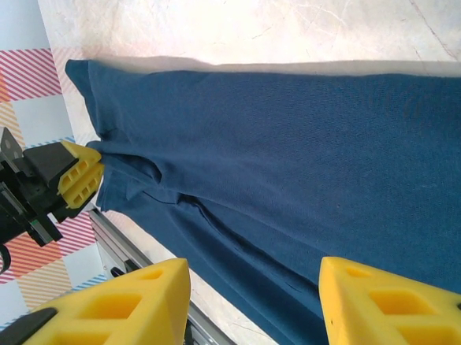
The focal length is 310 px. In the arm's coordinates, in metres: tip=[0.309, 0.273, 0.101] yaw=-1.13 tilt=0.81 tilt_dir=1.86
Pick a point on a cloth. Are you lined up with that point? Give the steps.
Cloth: at (260, 175)
Spot straight below the gripper: (378, 188)
Gap right in the image ≈ -0.076 m
Gap up in the image ≈ -0.016 m (measured in the arm's xy plane; from this camera angle, the point appears above the landing spot)
Image right, in the arm's axes = (cos(yaw), sin(yaw)) = (cos(-1.13), sin(-1.13)) = (0.427, -0.904)
Image up, in the arm's axes = (-sin(yaw), cos(yaw)) = (0.904, 0.427)
Move = gap right × image right + gap up × image up = -0.076 × (0.427, -0.904) + (-0.016) × (0.904, 0.427) = (-0.047, 0.062) m
New position = tip + move = (0.309, 0.273) + (-0.047, 0.062) = (0.262, 0.335) m
Distance to move = √((-0.047)² + 0.062²) = 0.078 m
Lined up (within 0.02 m)? 0.078 ≥ 0.02, so no
